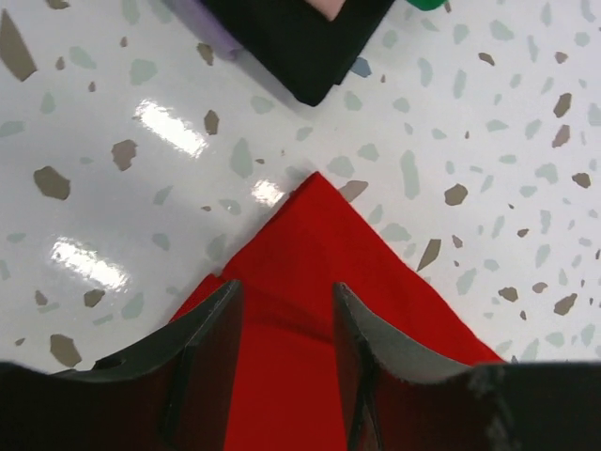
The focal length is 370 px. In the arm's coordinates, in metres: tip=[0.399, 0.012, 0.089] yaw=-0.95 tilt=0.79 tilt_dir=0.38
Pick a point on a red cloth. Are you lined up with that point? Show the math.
Red cloth: pixel (318, 234)
Where the gripper would land, going straight down: (261, 258)
Offset right in the image ≈ 0.036 m
Offset up in the image ≈ 0.014 m
Image right, in the arm's axes = (cos(yaw), sin(yaw)) = (cos(-0.95), sin(-0.95)) = (0.582, -0.813)
Image up, in the arm's axes = (-sin(yaw), cos(yaw)) = (0.813, 0.582)
Move = offset right · image right + offset up · image up = 0.036 · (0.582, -0.813) + 0.014 · (0.813, 0.582) = (0.032, -0.021) m
Target = tip + move = (0.399, 0.012) + (0.032, -0.021) = (0.431, -0.009) m
Length of the move = √(0.032² + (-0.021)²) = 0.038 m
Lined up (within 0.02 m)? 0.038 ≥ 0.02, so no
